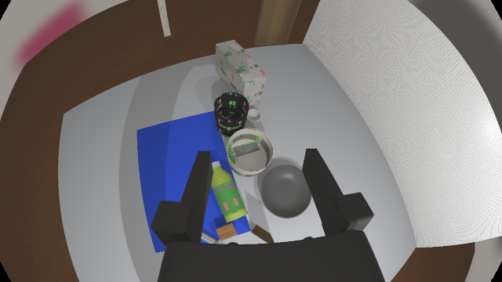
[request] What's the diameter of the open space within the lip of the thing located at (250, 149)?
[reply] 11.6 centimetres
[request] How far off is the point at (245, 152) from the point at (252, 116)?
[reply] 12.5 centimetres
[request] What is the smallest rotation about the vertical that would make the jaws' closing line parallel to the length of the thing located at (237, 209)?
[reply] 67°
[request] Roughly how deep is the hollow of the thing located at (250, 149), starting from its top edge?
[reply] 6.8 centimetres
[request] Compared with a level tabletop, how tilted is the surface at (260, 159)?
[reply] 0°
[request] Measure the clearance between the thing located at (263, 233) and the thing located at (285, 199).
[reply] 5.0 centimetres
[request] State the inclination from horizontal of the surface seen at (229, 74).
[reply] 90°
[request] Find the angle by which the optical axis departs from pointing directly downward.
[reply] 25°
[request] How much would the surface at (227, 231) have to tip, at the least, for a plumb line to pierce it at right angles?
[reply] 0°
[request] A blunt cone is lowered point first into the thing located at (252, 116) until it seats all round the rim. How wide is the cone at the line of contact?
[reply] 4.2 centimetres
